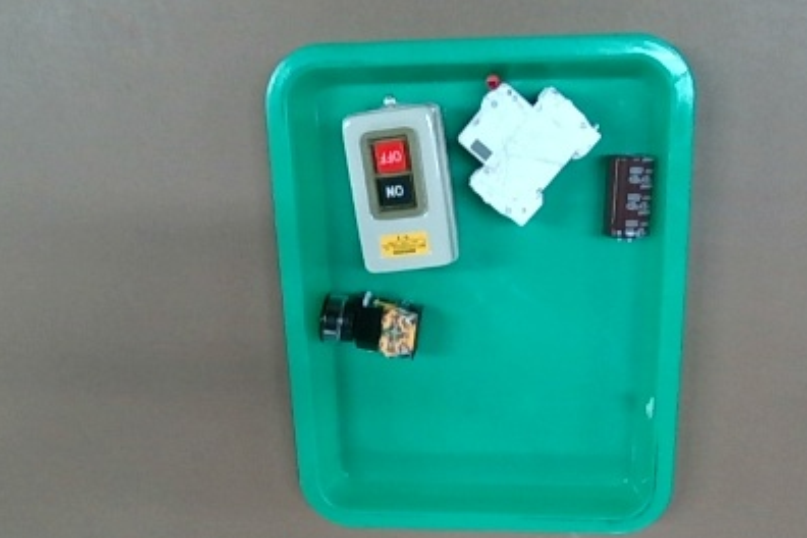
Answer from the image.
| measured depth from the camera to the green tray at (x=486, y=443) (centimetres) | 57.8 |
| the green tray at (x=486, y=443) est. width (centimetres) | 26.2 |
